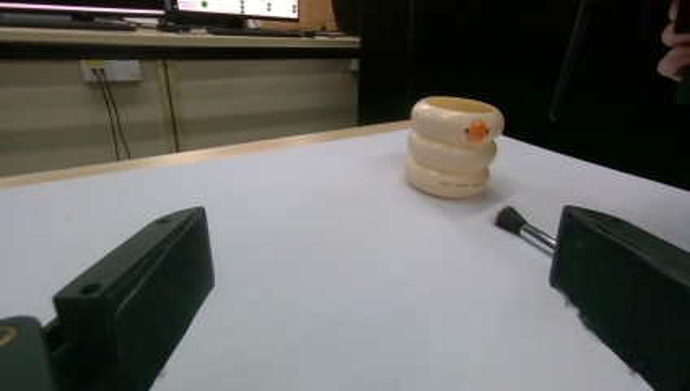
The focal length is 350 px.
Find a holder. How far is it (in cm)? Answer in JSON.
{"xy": [454, 147], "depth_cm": 37.6}
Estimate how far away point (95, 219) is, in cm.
31.9
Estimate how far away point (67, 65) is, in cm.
115.8
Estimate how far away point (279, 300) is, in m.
0.246
